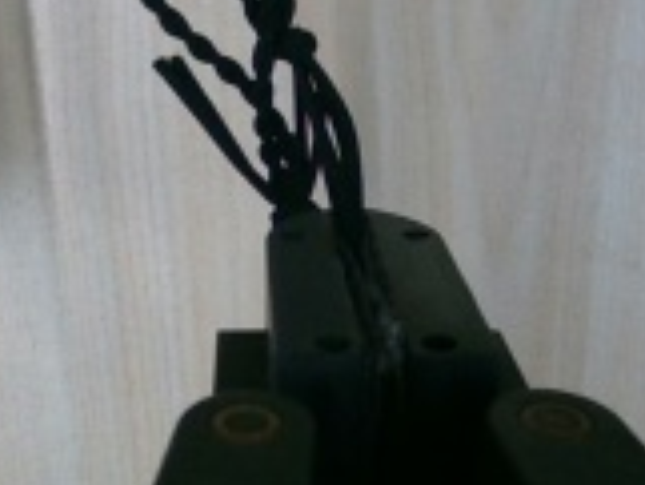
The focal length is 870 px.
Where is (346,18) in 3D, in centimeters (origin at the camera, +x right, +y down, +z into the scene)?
(0.5, -4.6, 17.8)

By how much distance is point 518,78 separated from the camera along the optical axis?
0.18m

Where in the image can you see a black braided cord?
(258, 42)

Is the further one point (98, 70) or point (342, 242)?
point (98, 70)

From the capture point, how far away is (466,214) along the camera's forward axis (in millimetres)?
192

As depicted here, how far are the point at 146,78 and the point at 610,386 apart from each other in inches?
5.00

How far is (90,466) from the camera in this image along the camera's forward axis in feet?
0.65

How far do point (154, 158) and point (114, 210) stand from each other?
0.01m

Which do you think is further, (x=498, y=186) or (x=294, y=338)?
(x=498, y=186)

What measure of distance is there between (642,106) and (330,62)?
0.07 meters

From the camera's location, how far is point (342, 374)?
80 millimetres

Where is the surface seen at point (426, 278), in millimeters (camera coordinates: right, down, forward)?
(11, 4, 96)

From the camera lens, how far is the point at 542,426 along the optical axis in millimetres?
73

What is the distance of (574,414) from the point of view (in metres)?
0.07

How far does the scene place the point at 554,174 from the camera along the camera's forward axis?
0.627 ft

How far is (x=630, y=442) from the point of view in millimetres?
71

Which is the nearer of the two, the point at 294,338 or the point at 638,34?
the point at 294,338

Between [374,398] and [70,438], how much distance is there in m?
0.13
